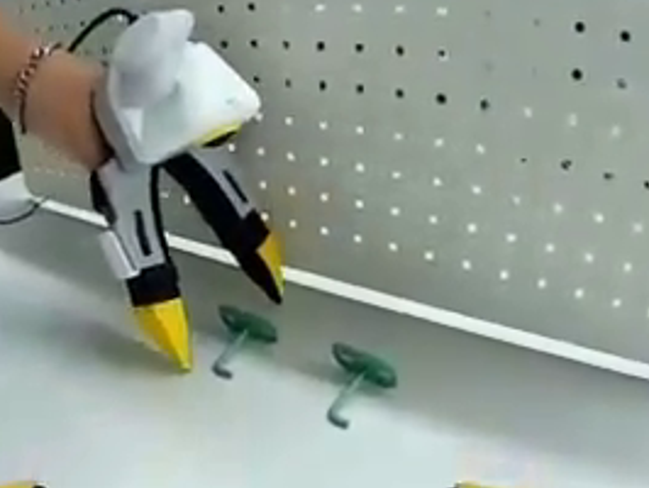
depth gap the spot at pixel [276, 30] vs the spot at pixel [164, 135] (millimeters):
61
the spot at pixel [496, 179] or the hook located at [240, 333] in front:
spot at pixel [496, 179]
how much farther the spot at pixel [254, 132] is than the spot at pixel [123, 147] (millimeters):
97
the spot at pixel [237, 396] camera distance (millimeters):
289
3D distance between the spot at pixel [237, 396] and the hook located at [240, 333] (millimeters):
59
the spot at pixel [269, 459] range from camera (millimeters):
248
